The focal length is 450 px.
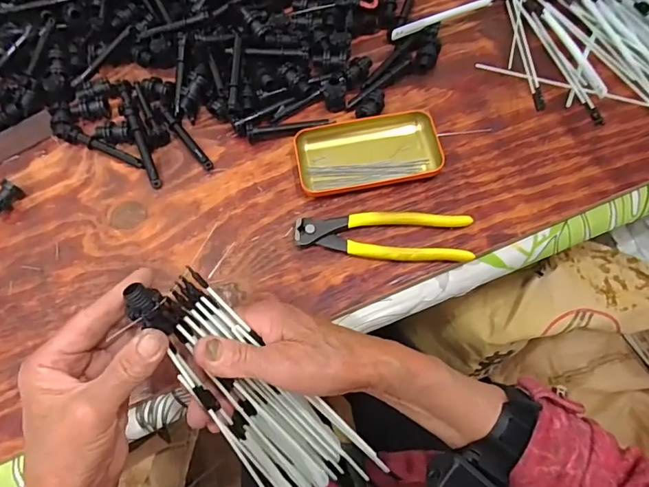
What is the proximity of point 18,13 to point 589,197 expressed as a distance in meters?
0.668

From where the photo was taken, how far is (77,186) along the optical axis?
481 mm

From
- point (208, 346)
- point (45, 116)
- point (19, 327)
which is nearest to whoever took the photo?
point (208, 346)

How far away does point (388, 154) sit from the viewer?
1.555ft

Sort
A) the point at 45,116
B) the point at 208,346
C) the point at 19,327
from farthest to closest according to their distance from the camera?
the point at 45,116
the point at 19,327
the point at 208,346

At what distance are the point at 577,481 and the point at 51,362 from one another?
34.9cm

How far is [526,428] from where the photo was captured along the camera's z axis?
1.047ft

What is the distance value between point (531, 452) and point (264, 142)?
37.4cm

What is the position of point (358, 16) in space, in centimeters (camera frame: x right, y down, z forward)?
(4.1, -27.2, 54.1)

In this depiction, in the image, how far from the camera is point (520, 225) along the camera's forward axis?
44.0 cm

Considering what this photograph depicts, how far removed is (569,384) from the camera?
0.820 metres

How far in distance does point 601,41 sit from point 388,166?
11.55 inches

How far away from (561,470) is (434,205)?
0.805ft

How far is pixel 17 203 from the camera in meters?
0.474

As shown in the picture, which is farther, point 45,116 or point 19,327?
point 45,116

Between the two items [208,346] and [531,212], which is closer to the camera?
[208,346]

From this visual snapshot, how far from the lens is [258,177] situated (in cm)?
47.4

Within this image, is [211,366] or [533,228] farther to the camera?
[533,228]

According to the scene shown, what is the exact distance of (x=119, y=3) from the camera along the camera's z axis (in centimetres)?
53.2

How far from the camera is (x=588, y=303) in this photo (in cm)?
56.1

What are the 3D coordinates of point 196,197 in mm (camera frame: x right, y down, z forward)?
(-132, -47, 467)

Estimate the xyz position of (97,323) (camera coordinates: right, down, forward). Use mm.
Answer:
(-144, 51, 286)

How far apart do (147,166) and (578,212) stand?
0.439 m
